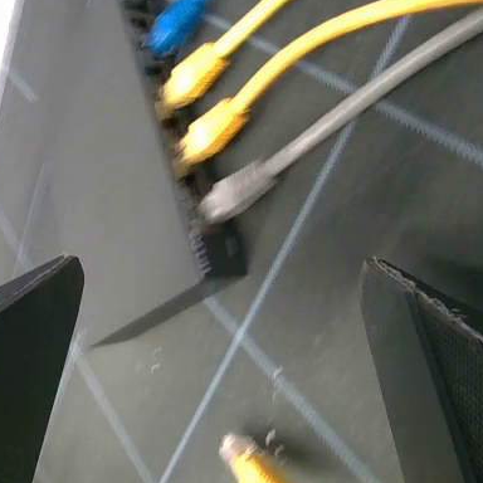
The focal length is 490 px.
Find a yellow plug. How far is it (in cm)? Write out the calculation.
Position in the image: (193, 76)
Edge pixels: (179, 63), (204, 92)
Size in the image = sqrt((204 - 179)^2 + (92 - 63)^2) = 38 px
Physical size ≈ 1.6 cm
Distance = focal length * physical size / size in the image = 490 * 1.6 / 38 = 20.6 cm
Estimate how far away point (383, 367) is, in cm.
12.6
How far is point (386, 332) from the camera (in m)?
0.122
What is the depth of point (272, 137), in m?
0.196
